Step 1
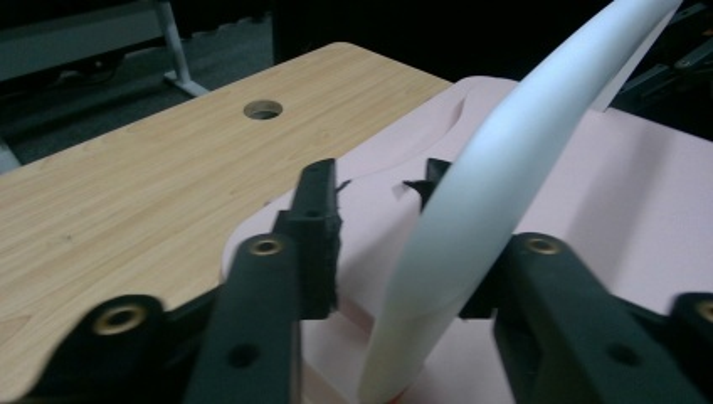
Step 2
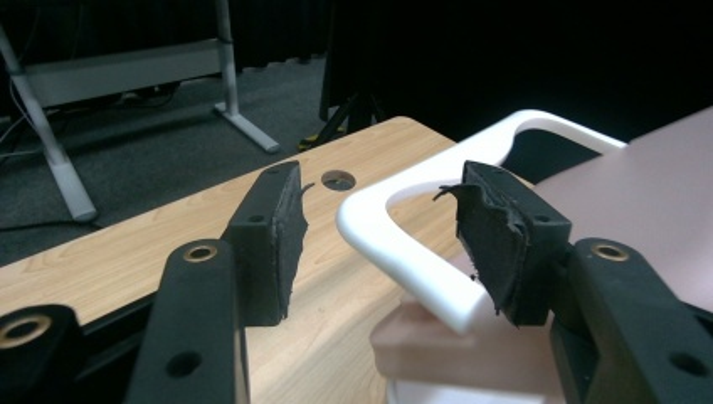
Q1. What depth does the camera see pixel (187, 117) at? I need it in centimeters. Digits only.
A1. 185.6

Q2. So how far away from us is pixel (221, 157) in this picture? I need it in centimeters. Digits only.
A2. 164.0

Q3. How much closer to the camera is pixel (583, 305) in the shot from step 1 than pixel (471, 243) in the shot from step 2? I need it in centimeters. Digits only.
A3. 4.3

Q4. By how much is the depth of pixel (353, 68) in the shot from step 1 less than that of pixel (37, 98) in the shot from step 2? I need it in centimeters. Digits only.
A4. 71.5

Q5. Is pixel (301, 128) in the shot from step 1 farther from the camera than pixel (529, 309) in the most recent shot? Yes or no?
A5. Yes

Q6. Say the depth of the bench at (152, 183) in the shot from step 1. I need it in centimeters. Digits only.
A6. 36.0

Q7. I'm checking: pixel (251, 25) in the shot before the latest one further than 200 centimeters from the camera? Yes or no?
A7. Yes

